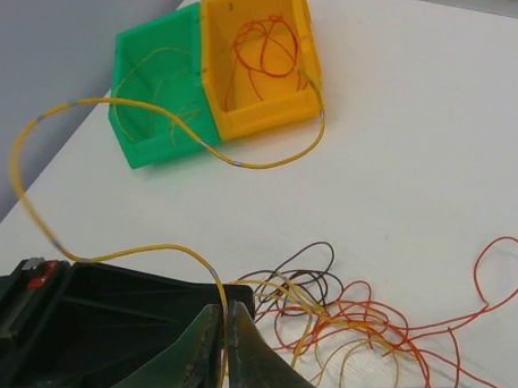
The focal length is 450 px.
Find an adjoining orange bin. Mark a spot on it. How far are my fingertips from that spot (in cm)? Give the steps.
Where the fingertips would meet: pixel (224, 313), depth ≈ 14.9 cm
Adjoining orange bin: pixel (259, 50), depth ≈ 57.1 cm
Forward = object depth - fingertip depth = 57.1 - 14.9 = 42.2 cm
Right of the fingertips ≈ 2.9 cm
Down from the fingertips ≈ -28.1 cm
Total distance = √(forward² + right² + down²) = √(42.2² + 2.9² + (-28.1)²) = 50.8 cm
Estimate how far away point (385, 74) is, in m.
0.498
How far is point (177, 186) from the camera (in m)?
0.543
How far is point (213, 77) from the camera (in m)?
0.483
